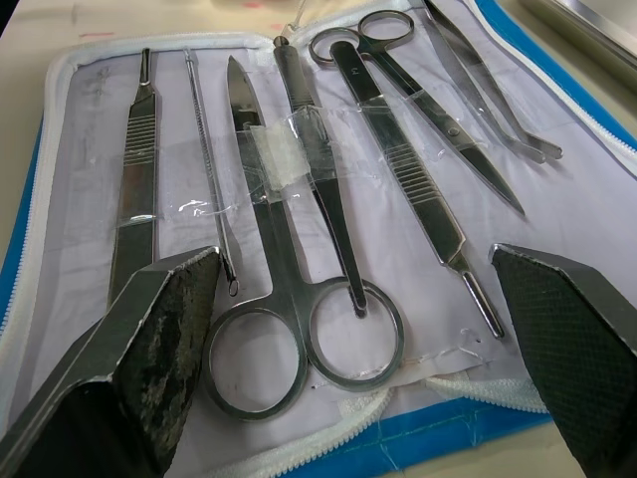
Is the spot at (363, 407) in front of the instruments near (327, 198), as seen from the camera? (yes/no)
Yes.

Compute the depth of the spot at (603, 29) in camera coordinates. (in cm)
15.3 cm.

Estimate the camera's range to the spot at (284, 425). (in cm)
8.3 cm.

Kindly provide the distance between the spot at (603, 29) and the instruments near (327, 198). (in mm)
138 mm.

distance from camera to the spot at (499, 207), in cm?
11.2 cm.

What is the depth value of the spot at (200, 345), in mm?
86 mm.

